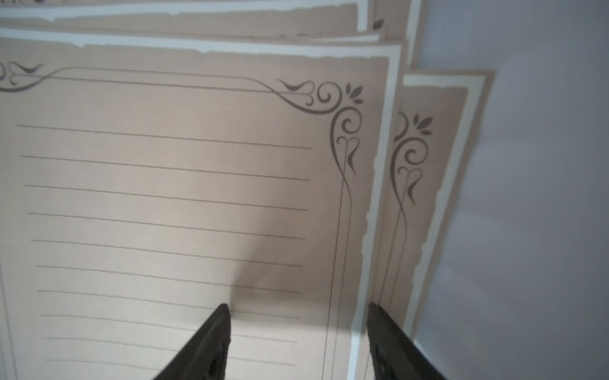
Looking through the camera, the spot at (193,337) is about 7 centimetres away.
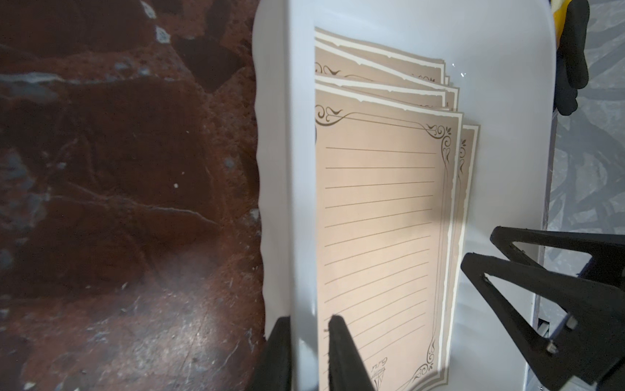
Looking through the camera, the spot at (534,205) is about 21 centimetres away.
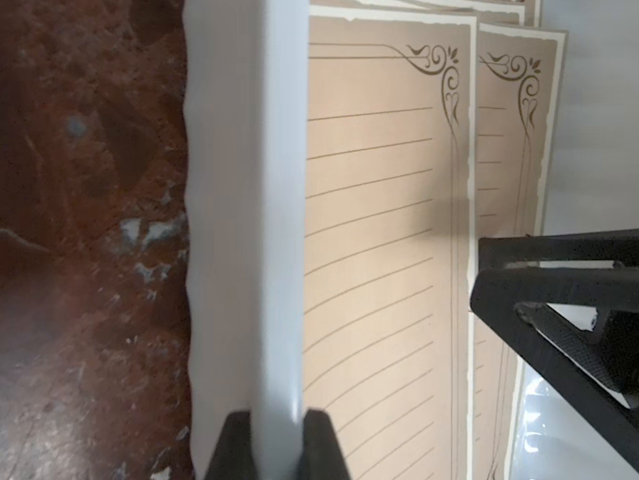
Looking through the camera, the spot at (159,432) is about 15 centimetres away.
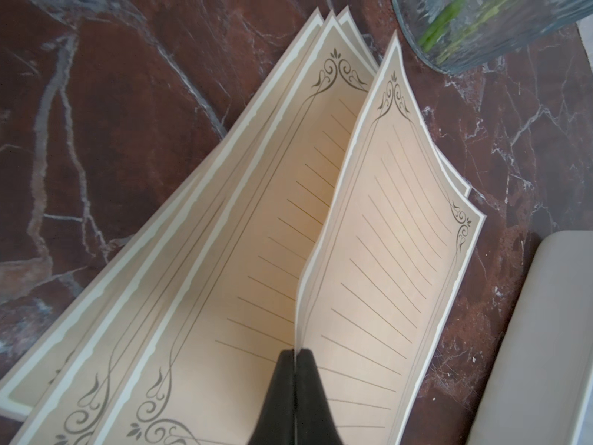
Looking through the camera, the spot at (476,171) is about 24 centimetres away.
